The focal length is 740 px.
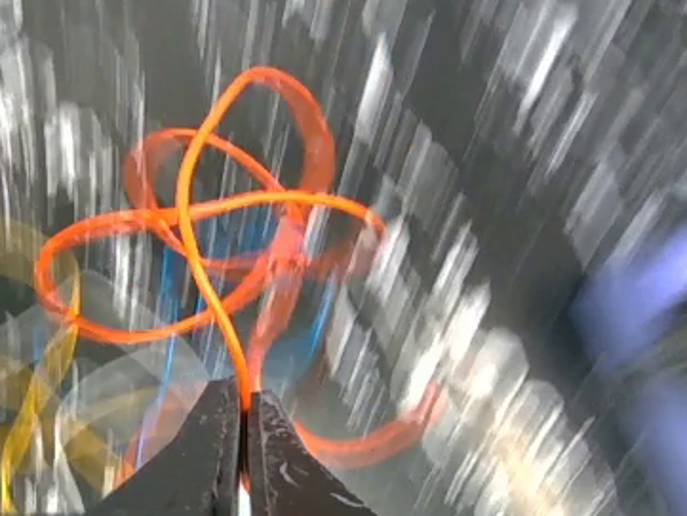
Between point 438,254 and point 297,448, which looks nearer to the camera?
point 297,448

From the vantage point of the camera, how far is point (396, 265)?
47.9 cm

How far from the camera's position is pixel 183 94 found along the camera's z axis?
1.539ft

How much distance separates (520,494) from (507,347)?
0.299 ft

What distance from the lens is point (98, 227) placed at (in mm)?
431

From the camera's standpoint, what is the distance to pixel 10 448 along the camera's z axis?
384 millimetres

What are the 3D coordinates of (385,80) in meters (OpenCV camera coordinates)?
(0.027, -0.118, 0.513)

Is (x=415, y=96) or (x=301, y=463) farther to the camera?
(x=415, y=96)

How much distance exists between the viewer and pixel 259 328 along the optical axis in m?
0.443

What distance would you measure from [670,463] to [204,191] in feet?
1.063

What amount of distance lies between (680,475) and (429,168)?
0.788ft

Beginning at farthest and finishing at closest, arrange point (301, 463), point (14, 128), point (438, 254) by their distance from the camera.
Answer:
point (438, 254)
point (14, 128)
point (301, 463)

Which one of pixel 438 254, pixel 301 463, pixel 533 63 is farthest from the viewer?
pixel 533 63

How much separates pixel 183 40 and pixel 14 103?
0.115m

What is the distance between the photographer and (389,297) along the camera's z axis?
0.471 metres

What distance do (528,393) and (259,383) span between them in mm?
173

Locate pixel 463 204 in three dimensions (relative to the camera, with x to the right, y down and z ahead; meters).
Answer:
(0.078, -0.034, 0.504)

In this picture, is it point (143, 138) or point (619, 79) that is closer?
point (143, 138)

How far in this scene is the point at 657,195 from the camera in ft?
1.803

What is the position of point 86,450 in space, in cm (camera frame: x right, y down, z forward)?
(-14.3, 10.7, 39.5)

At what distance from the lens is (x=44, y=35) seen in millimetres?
454

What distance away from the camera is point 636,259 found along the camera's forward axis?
1.738ft

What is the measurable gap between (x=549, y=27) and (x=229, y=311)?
0.316m
